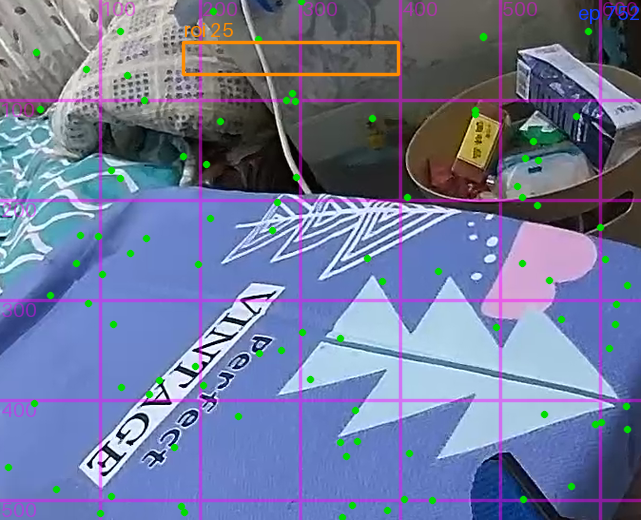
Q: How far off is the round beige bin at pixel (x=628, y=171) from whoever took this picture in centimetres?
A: 35.2
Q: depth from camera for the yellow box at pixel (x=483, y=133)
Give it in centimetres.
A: 42.0
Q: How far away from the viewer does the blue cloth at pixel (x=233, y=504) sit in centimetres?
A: 25.0
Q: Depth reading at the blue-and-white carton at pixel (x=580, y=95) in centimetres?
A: 38.8
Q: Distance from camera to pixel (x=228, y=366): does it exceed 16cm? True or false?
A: true
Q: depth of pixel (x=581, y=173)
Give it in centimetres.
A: 35.6
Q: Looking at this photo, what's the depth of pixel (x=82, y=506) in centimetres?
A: 29.2
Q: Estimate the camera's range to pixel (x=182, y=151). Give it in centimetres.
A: 88.0
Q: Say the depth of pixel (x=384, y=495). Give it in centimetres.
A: 21.9
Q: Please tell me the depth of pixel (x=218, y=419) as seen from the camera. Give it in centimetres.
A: 30.4
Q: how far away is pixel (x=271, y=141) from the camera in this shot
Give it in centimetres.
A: 84.6
